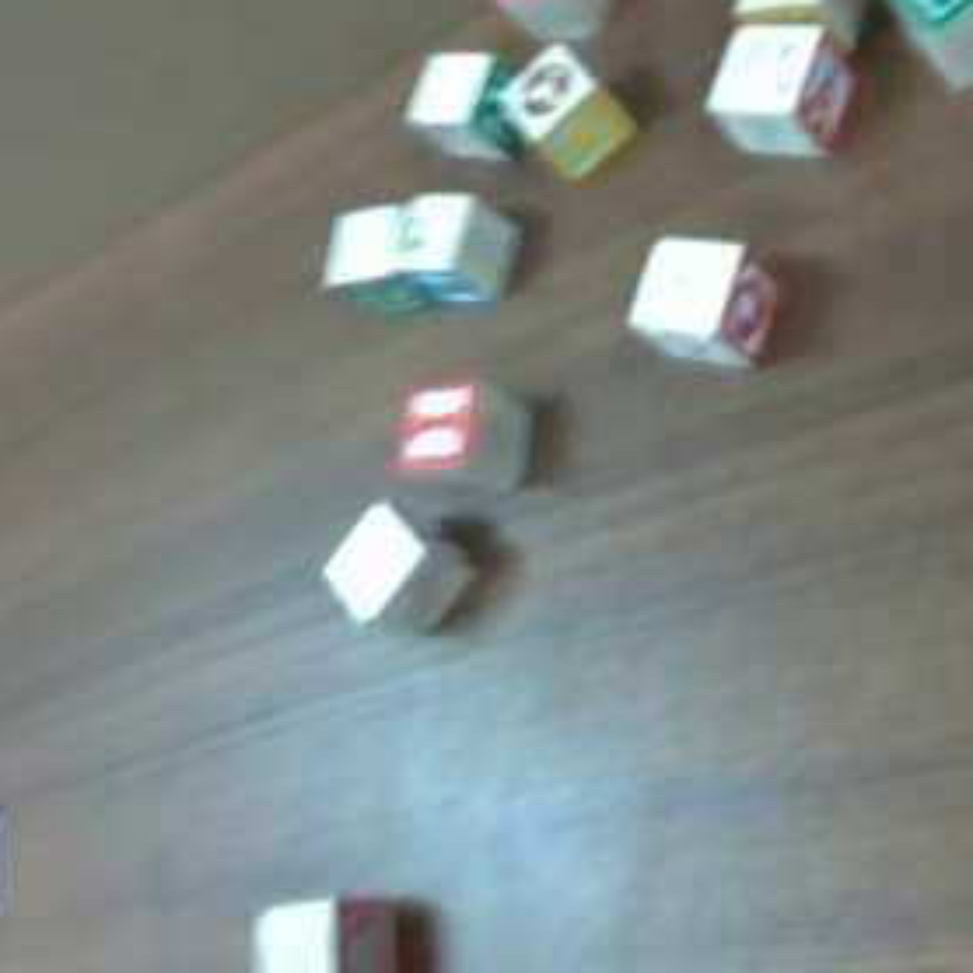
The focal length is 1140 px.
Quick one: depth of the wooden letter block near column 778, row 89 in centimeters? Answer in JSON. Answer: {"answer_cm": 34.8}
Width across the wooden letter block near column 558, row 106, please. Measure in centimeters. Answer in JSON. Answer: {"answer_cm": 4.3}
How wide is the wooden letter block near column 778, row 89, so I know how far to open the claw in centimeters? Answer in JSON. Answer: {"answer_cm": 4.4}
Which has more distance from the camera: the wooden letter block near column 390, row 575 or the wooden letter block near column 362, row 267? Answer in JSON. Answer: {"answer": "wooden letter block near column 362, row 267"}
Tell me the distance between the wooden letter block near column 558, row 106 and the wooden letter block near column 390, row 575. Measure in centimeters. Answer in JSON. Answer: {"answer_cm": 17.2}
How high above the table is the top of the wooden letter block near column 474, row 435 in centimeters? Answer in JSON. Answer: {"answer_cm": 3.0}
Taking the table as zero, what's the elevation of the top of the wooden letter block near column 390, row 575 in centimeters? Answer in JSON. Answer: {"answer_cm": 3.2}
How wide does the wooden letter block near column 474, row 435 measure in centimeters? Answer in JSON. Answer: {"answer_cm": 4.5}
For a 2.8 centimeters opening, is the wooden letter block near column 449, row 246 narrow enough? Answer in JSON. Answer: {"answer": false}
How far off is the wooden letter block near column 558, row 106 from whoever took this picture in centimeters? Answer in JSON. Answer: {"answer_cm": 39.8}
